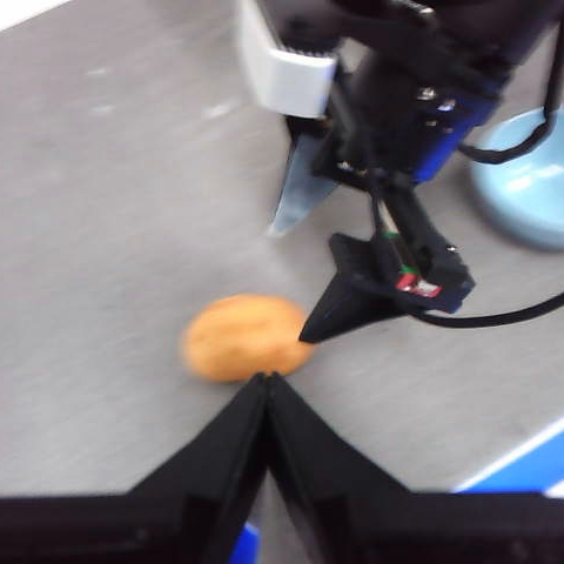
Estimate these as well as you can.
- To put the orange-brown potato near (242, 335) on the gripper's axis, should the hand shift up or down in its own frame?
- down
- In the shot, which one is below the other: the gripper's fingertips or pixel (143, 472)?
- pixel (143, 472)
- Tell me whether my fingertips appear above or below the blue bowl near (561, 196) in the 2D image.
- below
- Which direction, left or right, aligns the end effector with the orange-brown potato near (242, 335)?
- left
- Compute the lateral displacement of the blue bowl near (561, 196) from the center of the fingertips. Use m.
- right by 0.234 m
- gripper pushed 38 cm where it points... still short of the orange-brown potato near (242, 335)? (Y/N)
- N
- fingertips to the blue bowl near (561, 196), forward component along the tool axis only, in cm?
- ~31.9 cm
